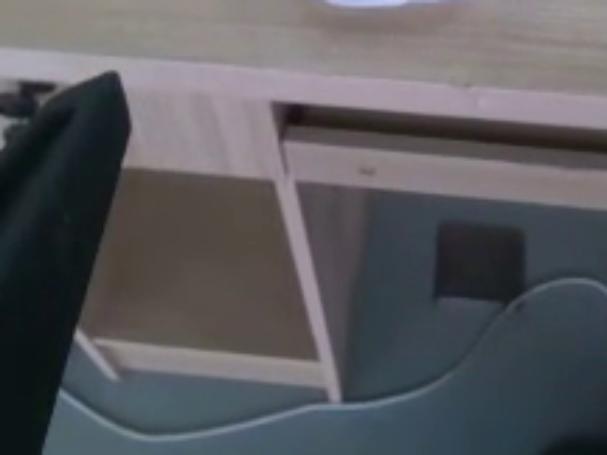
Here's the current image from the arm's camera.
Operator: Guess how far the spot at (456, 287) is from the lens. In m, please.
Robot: 1.211 meters
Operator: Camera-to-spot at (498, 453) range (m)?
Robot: 1.118 meters
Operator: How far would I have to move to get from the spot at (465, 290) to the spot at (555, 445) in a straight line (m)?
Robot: 0.219 meters
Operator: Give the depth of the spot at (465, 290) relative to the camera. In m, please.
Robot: 1.209 meters
